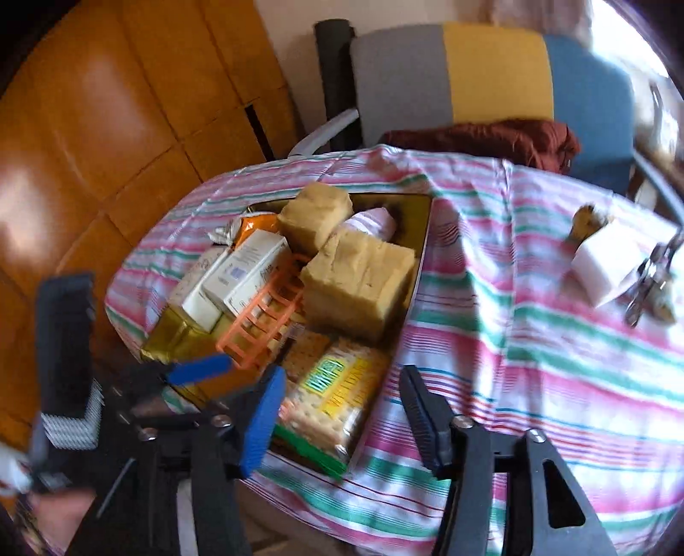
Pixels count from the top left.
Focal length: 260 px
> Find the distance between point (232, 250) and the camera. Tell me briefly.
In camera coordinates, point (232, 250) has a depth of 30.1 centimeters.
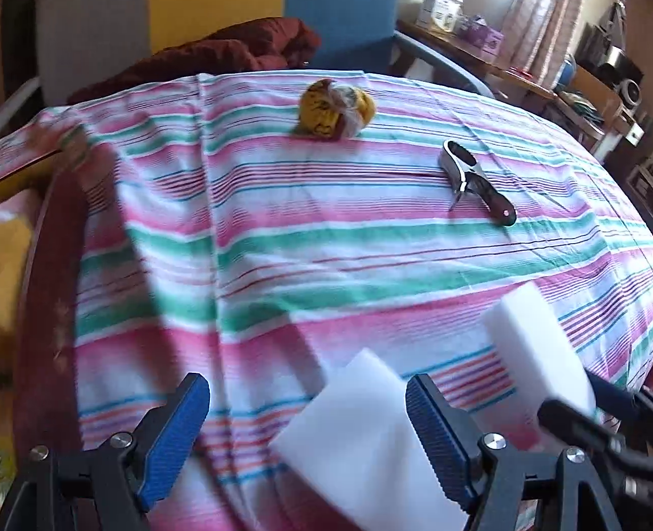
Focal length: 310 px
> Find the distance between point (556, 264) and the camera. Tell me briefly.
In camera coordinates, point (556, 264) has a depth of 23.9 centimeters.
